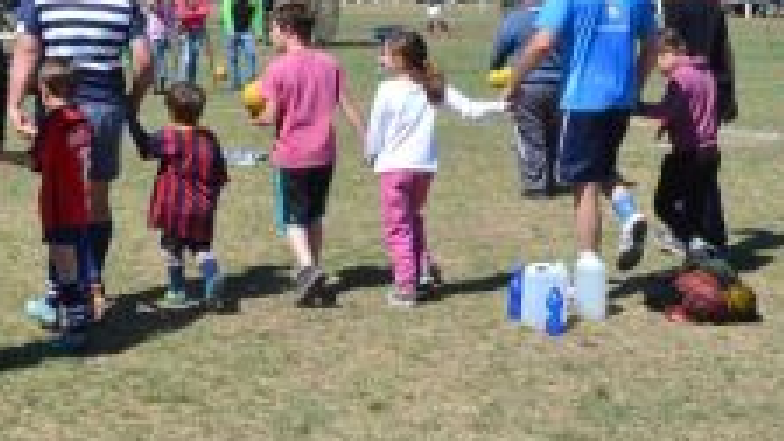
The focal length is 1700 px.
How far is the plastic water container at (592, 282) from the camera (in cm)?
790.2
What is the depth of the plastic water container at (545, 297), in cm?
773.8
